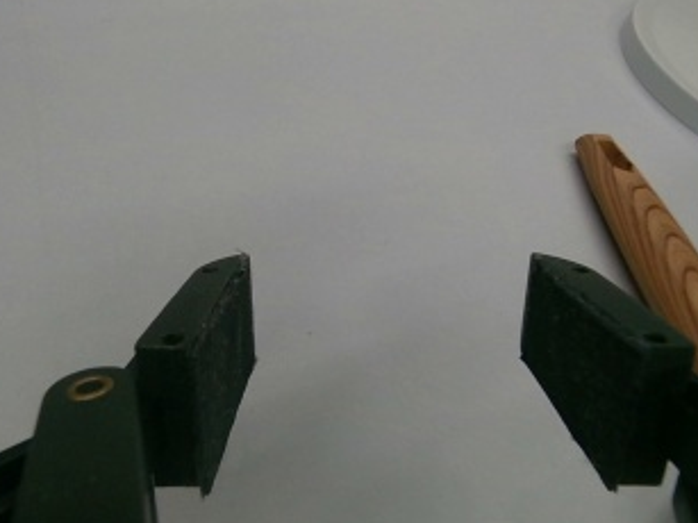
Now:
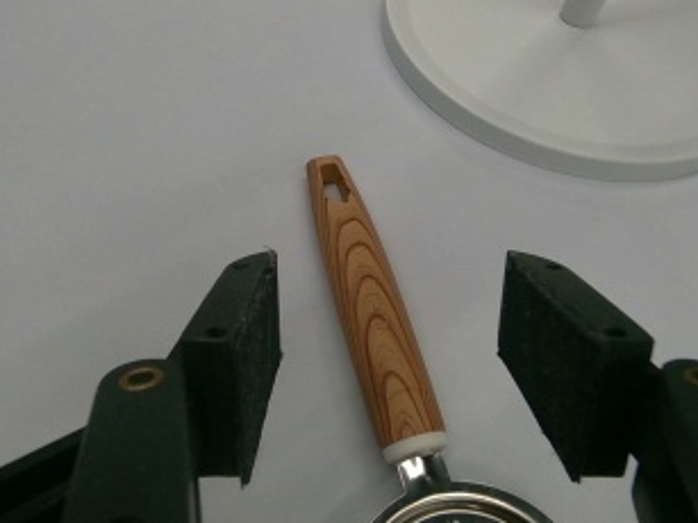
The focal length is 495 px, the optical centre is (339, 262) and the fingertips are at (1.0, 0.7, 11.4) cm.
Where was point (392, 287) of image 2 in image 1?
[694, 250]
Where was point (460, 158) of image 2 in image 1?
out of view
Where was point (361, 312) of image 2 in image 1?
[673, 264]
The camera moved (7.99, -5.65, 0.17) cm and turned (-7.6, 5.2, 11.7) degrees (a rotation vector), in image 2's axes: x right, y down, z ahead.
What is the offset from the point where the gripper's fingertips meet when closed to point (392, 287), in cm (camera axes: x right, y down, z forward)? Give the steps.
Match in image 1: (694, 250)
Lens distortion: small
Without the rotation = (694, 250) rotated by (7.6, -5.2, -11.7) degrees = (621, 122)
Shift in x = 621 - 392 = 229 px
Pixels from centre = 621 - 339 = 282 px
Depth = (focal length · move right - pixels from centre · move ahead) / shift = (495 · 7.99 - 282 · 0.17) / 229 = (3955.05 - 47.94) / 229 = 3907.11 / 229 = 17.1 cm
Right of the camera = (x - centre x) · depth / focal length = (392 - 339) · 17.1 / 495 = 1.8 cm
Down from the camera = (y - centre y) · depth / focal length = (287 - 262) · 17.1 / 495 = 0.9 cm
Offset = (right, down, depth) - fingertips = (1.8, 0.9, 17.1) - (1.0, 0.7, 11.4) = (0.8, 0.2, 5.7) cm
Between the fingers? no
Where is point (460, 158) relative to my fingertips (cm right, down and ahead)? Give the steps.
Match in image 1: out of view, so can't triangulate
Depth by eye ≈ 22.0 cm
Right of the camera = (x - centre x) · depth / focal length = (460 - 339) · 22.0 / 495 = 5.4 cm
Down from the camera = (y - centre y) · depth / focal length = (158 - 262) · 22.0 / 495 = -4.6 cm
Offset = (right, down, depth) - fingertips = (5.4, -4.6, 22.0) - (1.0, 0.7, 11.4) = (4.4, -5.3, 10.6) cm
Between the fingers? no
